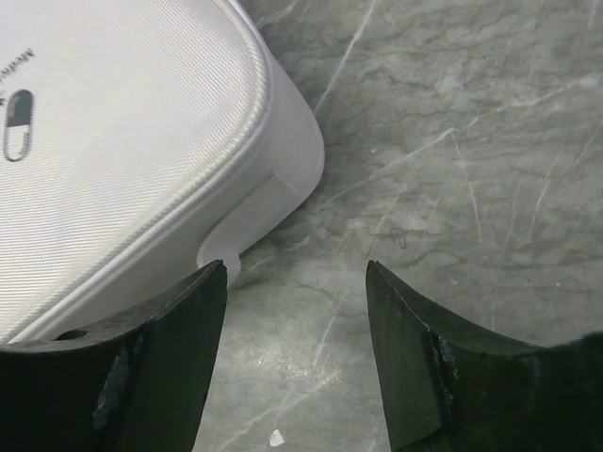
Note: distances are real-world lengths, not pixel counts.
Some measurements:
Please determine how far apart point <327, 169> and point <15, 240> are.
17.1 centimeters
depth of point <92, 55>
18.5 centimeters
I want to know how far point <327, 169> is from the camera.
23.5 centimeters
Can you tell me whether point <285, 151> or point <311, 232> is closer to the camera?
Point <285, 151>
